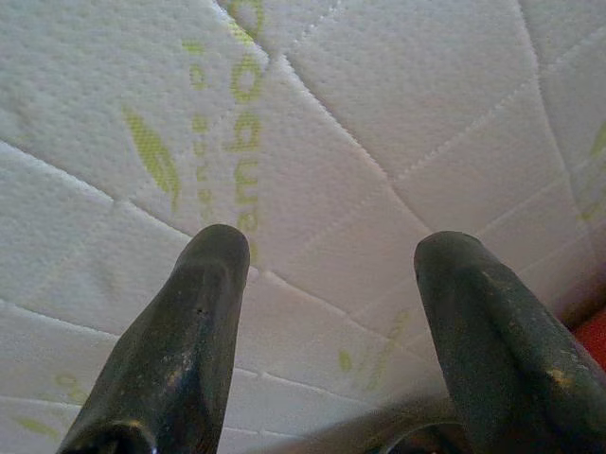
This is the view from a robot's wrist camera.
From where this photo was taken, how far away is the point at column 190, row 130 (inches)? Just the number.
7.1

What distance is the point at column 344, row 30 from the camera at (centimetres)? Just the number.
16.7

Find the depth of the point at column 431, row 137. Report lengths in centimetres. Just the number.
22.1

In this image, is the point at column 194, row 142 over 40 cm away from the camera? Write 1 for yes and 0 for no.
0

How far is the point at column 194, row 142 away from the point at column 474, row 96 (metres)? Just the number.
0.151

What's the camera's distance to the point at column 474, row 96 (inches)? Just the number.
8.2

